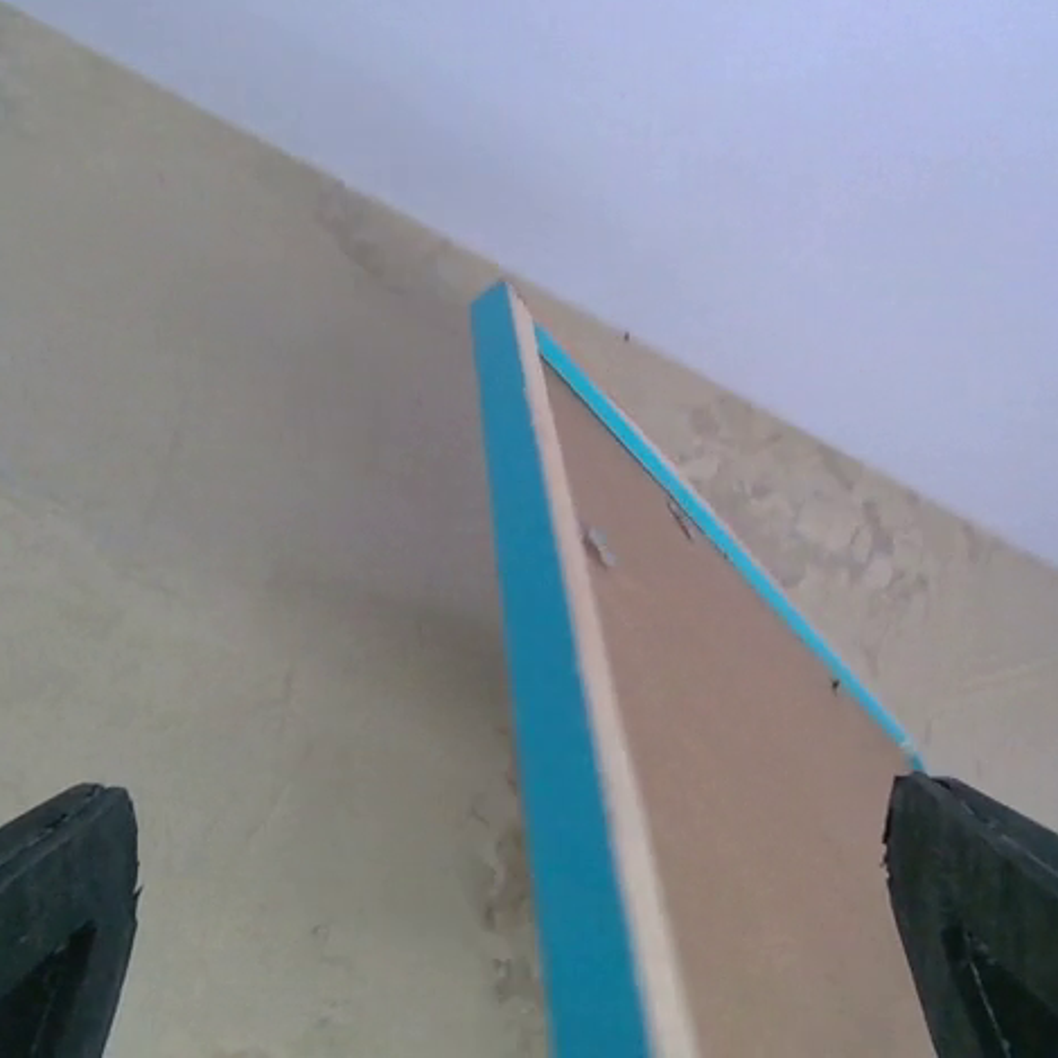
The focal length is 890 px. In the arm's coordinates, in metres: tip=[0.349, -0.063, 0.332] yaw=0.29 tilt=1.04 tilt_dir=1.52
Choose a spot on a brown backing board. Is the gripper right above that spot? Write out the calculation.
Brown backing board: pixel (765, 774)
Going straight down, the gripper lands at: (114, 953)
Error right in the image ≈ 0.177 m
Error up in the image ≈ 0.052 m
Image right, in the arm's axes = (cos(yaw), sin(yaw)) = (cos(0.29), sin(0.29)) = (0.958, 0.286)
Image up, in the arm's axes = (-sin(yaw), cos(yaw)) = (-0.286, 0.958)
Move = error right * image right + error up * image up = 0.177 * (0.958, 0.286) + 0.052 * (-0.286, 0.958) = (0.155, 0.100) m
New position = tip + move = (0.349, -0.063) + (0.155, 0.100) = (0.504, 0.037) m
Length of the move = sqrt(0.155^2 + 0.100^2) = 0.184 m
Lined up (within 0.02 m)? 0.184 >= 0.02, so no
